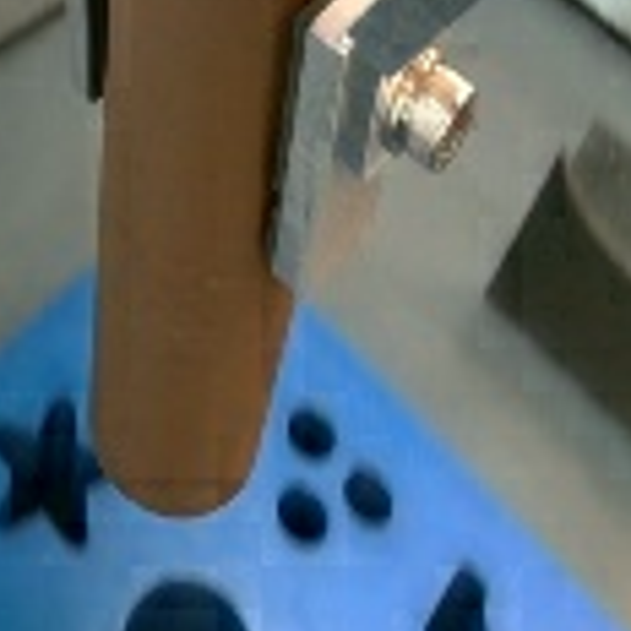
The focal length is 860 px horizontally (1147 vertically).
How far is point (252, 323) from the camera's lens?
0.16 meters

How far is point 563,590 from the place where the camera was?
0.32 m

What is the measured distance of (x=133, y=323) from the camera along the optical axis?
0.510ft

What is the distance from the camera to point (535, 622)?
1.015 ft

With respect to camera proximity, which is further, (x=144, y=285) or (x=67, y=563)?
(x=67, y=563)

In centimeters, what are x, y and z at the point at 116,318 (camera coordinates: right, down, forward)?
(-3.8, 0.0, 15.8)

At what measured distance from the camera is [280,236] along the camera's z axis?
0.14m

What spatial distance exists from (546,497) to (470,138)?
17.6 cm

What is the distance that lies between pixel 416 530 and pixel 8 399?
0.485ft

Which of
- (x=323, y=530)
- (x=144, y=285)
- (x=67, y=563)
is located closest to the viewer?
(x=144, y=285)

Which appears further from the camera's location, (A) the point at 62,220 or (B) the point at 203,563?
(A) the point at 62,220

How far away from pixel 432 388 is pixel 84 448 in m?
0.18

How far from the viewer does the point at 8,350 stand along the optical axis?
0.29 m

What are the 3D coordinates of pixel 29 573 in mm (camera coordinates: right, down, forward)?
(-90, 61, 258)

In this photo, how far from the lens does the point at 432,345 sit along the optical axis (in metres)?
0.43

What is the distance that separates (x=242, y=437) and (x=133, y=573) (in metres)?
0.11

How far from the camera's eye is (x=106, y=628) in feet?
0.85

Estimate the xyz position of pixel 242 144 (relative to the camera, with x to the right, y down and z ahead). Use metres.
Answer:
(-0.011, -0.020, 0.130)

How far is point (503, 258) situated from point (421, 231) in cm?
4.5

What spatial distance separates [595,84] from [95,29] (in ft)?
1.61

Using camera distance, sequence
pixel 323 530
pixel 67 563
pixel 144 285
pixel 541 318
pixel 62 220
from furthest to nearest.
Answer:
pixel 541 318 > pixel 62 220 > pixel 323 530 > pixel 67 563 > pixel 144 285

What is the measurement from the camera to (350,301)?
425 millimetres
